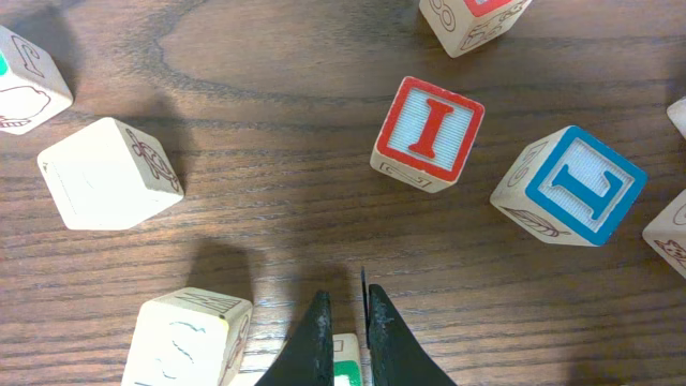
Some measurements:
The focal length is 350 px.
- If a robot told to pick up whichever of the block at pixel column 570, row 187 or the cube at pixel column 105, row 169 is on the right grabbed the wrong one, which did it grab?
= the cube
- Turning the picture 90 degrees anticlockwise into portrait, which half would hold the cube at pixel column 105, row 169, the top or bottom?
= bottom
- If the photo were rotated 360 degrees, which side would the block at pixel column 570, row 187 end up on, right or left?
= right
